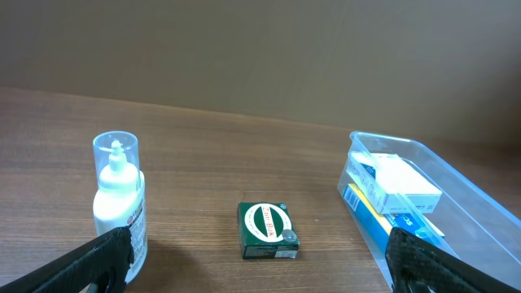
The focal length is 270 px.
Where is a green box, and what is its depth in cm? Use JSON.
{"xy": [269, 238], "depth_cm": 28.8}
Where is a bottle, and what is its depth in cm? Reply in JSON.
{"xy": [120, 203], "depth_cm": 19.5}
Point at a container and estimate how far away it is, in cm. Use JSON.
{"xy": [480, 227], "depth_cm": 31.9}
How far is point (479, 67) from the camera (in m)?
0.659
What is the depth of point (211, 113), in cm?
60.0
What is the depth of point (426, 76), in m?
0.649
